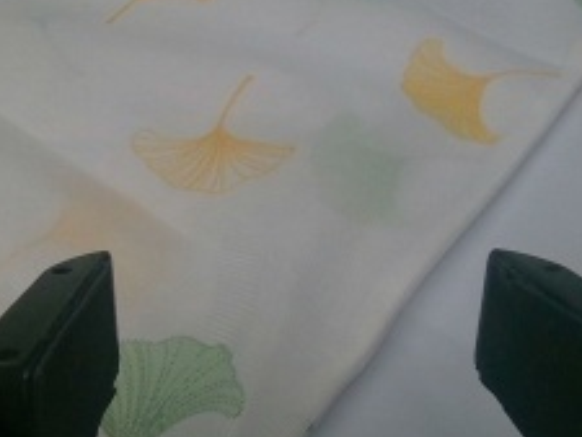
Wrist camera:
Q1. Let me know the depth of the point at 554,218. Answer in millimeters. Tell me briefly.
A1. The point at 554,218 appears at a camera distance of 222 mm.

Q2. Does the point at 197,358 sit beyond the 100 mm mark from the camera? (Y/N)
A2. Y

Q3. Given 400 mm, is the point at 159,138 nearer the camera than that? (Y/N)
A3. Y

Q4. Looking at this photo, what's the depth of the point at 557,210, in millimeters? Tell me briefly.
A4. Looking through the camera, the point at 557,210 is about 225 mm away.

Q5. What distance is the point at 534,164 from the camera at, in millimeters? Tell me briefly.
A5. In this image, the depth of the point at 534,164 is roughly 243 mm.

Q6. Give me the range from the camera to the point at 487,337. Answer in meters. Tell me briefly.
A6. The point at 487,337 sits 0.098 m from the camera.

